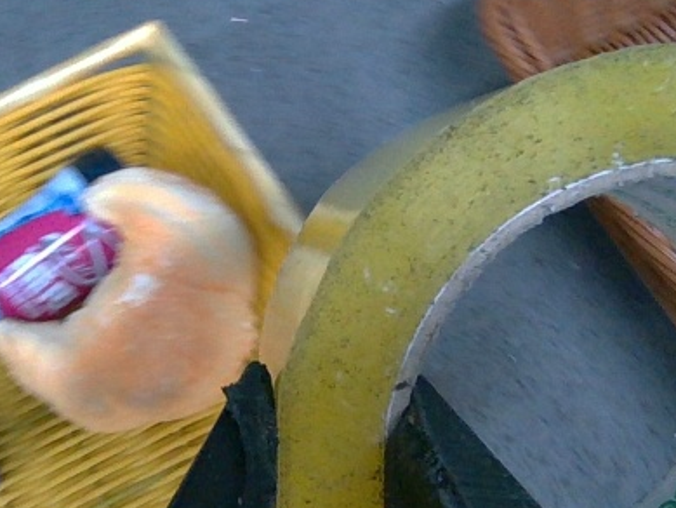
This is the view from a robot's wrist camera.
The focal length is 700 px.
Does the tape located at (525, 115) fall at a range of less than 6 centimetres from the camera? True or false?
false
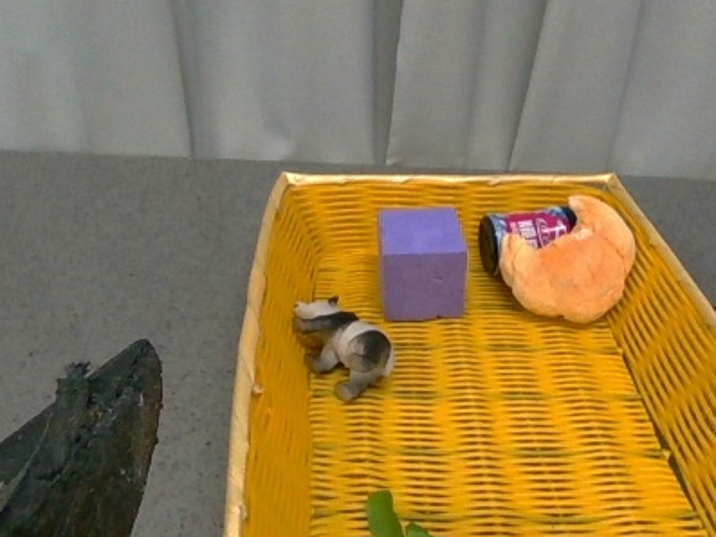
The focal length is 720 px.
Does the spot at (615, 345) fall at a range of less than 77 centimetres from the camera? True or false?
true
